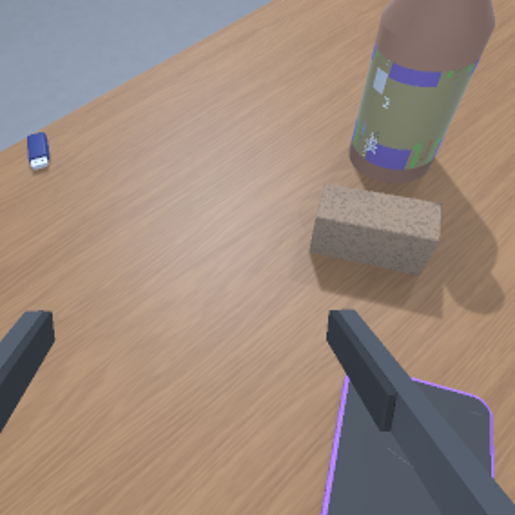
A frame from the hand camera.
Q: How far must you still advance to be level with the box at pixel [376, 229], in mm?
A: 156 millimeters
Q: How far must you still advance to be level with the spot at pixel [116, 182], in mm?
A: 270 millimeters
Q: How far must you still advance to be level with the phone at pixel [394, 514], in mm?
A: 55 millimeters
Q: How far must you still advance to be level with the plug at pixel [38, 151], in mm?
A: 299 millimeters
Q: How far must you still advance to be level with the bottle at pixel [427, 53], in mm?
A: 174 millimeters
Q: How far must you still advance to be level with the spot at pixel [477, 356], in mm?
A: 120 millimeters
